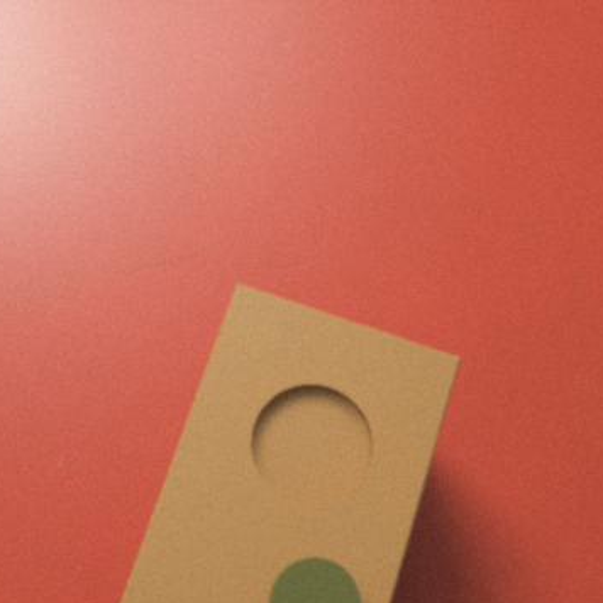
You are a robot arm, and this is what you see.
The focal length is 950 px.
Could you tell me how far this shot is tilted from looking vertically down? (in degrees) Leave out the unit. 17
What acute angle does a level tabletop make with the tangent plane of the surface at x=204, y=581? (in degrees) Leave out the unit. 0
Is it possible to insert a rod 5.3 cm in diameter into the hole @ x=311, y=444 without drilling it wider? nope
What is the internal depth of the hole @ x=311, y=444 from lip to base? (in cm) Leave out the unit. 0.3
